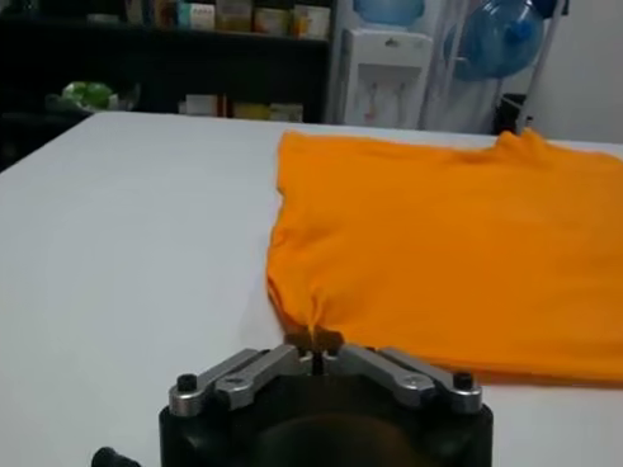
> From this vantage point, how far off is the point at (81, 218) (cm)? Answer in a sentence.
The depth of the point at (81, 218) is 35.4 cm.
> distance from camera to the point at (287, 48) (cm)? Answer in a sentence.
Seen from the camera, the point at (287, 48) lies at a depth of 182.4 cm.
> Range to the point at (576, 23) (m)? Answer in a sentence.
The camera sees the point at (576, 23) at a depth of 1.854 m.
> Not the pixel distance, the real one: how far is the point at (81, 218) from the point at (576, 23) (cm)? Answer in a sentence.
The real-world distance between the point at (81, 218) and the point at (576, 23) is approximately 220.8 cm.
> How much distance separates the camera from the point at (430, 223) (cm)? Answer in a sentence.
Along the camera's viewing axis, the point at (430, 223) is 40.1 cm out.
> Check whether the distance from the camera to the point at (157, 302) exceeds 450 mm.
No.
